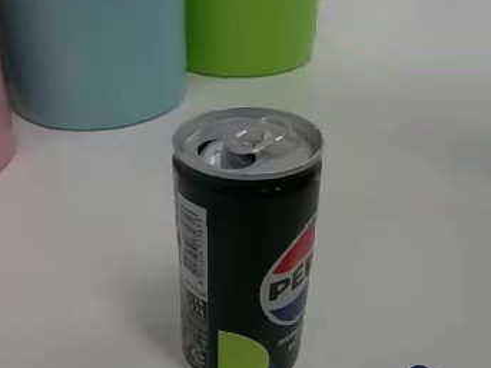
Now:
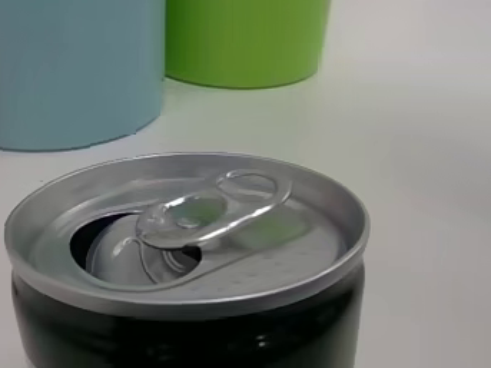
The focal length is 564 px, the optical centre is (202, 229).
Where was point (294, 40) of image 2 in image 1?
[287, 36]
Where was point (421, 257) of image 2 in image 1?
[375, 185]
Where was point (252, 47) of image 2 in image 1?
[254, 44]
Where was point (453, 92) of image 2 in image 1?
[419, 70]
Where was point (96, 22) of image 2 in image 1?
[136, 31]
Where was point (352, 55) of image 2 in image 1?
[339, 45]
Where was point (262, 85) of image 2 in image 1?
[264, 73]
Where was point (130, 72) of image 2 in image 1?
[162, 67]
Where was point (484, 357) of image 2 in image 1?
[409, 240]
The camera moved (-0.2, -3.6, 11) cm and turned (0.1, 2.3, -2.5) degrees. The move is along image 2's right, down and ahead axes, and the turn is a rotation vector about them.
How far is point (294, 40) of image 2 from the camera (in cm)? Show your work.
In image 1: (287, 36)
Lens distortion: small
Without the rotation = (287, 36) rotated by (-0.1, -2.3, 2.5) degrees = (272, 42)
Disparity in x = 272 - 294 = -22 px
Pixels from centre = 272 - 202 = 70 px
Depth = (focal length · move right - pixels from centre · move ahead) / disparity = (564 · (-0.2) - 70 · 11) / (-22) = (-112.8 - 770) / (-22) = -882.8 / (-22) = 40.1 cm
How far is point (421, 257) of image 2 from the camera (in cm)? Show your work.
In image 1: (375, 185)
Lens distortion: small
Without the rotation = (375, 185) rotated by (-0.1, -2.3, 2.5) degrees = (352, 193)
Disparity in x = 352 - 421 = -69 px
Pixels from centre = 352 - 202 = 150 px
Depth = (focal length · move right - pixels from centre · move ahead) / disparity = (564 · (-0.2) - 150 · 11) / (-69) = (-112.8 - 1650) / (-69) = -1762.8 / (-69) = 25.5 cm
